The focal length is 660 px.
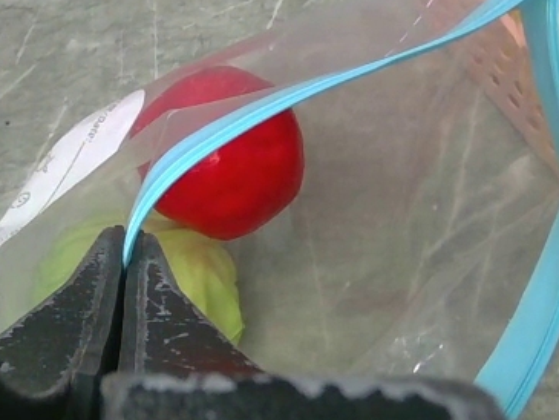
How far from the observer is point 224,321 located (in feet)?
0.989

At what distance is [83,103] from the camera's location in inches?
15.78

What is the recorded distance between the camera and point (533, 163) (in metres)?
0.373

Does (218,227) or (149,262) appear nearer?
(149,262)

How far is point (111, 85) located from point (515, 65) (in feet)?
0.749

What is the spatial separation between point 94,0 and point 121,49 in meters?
0.045

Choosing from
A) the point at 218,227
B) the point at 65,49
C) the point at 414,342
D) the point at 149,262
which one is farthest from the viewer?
the point at 65,49

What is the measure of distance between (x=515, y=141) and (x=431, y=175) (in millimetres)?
47

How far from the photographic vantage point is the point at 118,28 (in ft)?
1.358

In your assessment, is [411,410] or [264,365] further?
[264,365]

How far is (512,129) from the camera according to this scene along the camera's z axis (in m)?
0.378

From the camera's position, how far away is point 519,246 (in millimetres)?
361

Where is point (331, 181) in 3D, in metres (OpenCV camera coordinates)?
(0.027, -0.016, 0.377)

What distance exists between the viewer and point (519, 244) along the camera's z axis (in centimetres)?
36.1

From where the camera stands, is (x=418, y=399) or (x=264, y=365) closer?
(x=418, y=399)

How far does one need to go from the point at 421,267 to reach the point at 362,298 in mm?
34

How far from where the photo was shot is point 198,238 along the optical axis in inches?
11.57

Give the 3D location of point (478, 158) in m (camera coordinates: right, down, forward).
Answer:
(0.103, -0.028, 0.375)

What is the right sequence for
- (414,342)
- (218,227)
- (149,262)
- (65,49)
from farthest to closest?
(65,49), (414,342), (218,227), (149,262)

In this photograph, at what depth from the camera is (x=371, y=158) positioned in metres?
0.379

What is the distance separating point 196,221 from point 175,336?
0.190m

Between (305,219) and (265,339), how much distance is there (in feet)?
0.223

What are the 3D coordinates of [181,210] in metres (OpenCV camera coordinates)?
(-0.041, 0.000, 0.271)
